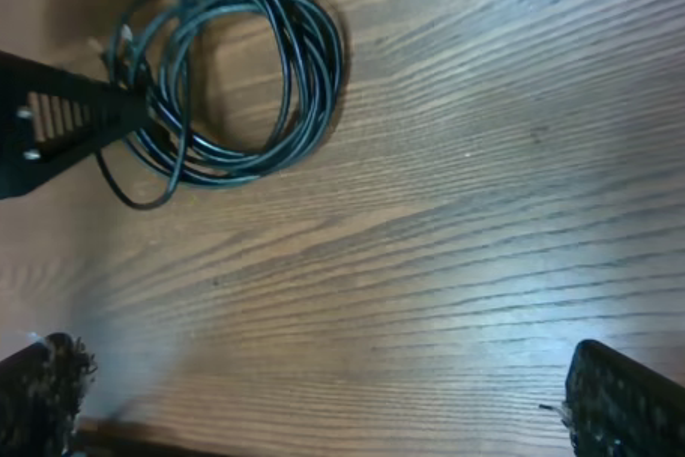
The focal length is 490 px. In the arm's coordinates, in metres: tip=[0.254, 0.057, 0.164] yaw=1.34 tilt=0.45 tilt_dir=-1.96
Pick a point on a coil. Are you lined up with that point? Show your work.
Coil: at (251, 72)
Where the gripper would land: (488, 142)
Gap right in the image ≈ -0.143 m
Gap up in the image ≈ 0.025 m
Image right, in the arm's axes = (cos(yaw), sin(yaw)) = (cos(1.34), sin(1.34)) = (0.229, 0.973)
Image up, in the arm's axes = (-sin(yaw), cos(yaw)) = (-0.973, 0.229)
Move = gap right × image right + gap up × image up = -0.143 × (0.229, 0.973) + 0.025 × (-0.973, 0.229) = (-0.057, -0.133) m
Target = tip + move = (0.254, 0.057) + (-0.057, -0.133) = (0.197, -0.076) m
Distance to move = √((-0.057)² + (-0.133)²) = 0.145 m
Lined up (within 0.02 m)? 0.145 ≥ 0.02, so no
